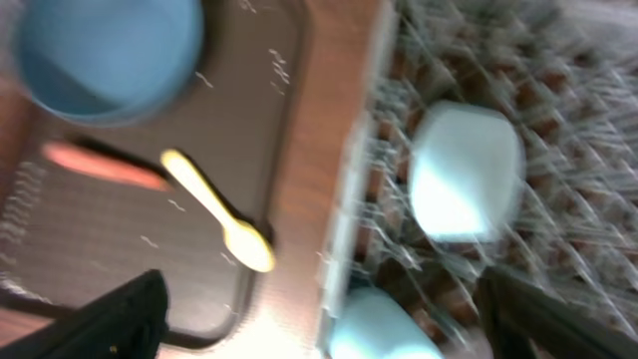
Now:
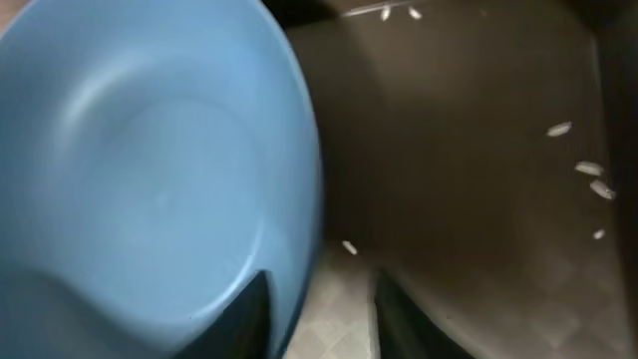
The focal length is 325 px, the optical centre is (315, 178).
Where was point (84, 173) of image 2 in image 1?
[93, 29]
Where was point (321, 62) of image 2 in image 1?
[216, 16]
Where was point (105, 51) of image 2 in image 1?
out of view
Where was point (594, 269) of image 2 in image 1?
[277, 103]
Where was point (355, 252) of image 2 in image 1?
[210, 87]
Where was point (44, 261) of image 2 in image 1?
[67, 62]
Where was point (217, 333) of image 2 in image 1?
on the gripper
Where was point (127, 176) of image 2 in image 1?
[117, 37]
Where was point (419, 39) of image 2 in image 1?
[252, 20]
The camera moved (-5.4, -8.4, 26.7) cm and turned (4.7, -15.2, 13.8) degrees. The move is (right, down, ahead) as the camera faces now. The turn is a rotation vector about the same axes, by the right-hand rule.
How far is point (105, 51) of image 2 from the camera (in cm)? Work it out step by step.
In image 1: out of view, so can't triangulate
Depth ≈ 16.8 cm
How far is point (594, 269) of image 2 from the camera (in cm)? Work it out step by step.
In image 1: (277, 103)
Lens distortion: small
Corrected for the turn = (277, 103) rotated by (-4.7, 15.2, -13.8) degrees = (349, 131)
Shift in x = 349 − 594 = -245 px
Pixels from centre = 349 − 315 = 34 px
Depth = (focal length × move right − pixels from centre × move ahead) ÷ shift = (325 × (-5.4) − 34 × 26.7) ÷ (-245) = (-1755 − 907.8) ÷ (-245) = -2662.8 ÷ (-245) = 10.9 cm
